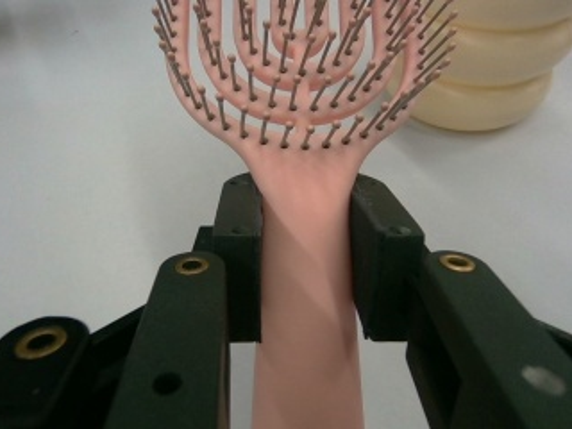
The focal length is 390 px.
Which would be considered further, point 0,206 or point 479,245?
point 0,206

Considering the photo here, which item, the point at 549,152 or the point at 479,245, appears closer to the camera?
the point at 479,245

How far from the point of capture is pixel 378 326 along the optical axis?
0.09 metres

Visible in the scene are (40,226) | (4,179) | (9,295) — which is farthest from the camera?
(4,179)

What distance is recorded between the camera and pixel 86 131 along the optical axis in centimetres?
27.0

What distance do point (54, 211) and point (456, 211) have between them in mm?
229

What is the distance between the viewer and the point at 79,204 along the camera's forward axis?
22.8 cm

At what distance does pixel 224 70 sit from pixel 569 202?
206 mm

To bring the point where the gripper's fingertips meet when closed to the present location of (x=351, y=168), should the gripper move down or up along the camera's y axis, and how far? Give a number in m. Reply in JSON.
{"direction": "up", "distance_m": 0.018}

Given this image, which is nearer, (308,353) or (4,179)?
(308,353)

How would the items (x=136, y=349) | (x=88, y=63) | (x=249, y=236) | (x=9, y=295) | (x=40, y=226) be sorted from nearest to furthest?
1. (x=136, y=349)
2. (x=249, y=236)
3. (x=9, y=295)
4. (x=40, y=226)
5. (x=88, y=63)

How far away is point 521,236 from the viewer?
0.20 meters

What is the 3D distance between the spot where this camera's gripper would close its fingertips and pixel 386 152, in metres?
0.15

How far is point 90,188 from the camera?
0.771ft

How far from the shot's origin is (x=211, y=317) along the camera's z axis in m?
0.06

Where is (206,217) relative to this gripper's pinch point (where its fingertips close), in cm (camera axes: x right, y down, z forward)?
(-5.0, -0.5, 10.4)

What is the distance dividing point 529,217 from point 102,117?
0.924ft

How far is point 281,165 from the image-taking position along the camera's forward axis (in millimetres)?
100

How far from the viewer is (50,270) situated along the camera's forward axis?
199mm

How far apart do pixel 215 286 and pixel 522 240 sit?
0.18 metres

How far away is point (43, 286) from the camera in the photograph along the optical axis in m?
0.19

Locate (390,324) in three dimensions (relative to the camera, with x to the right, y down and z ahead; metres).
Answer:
(0.022, 0.024, 0.084)

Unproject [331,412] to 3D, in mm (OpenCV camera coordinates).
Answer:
(11, 48, 95)

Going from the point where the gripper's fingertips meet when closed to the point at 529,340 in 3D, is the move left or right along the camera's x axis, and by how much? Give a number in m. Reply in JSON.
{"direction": "right", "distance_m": 0.030}

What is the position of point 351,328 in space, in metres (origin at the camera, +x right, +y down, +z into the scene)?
(0.016, 0.028, 0.097)

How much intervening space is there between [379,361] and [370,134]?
0.11 m
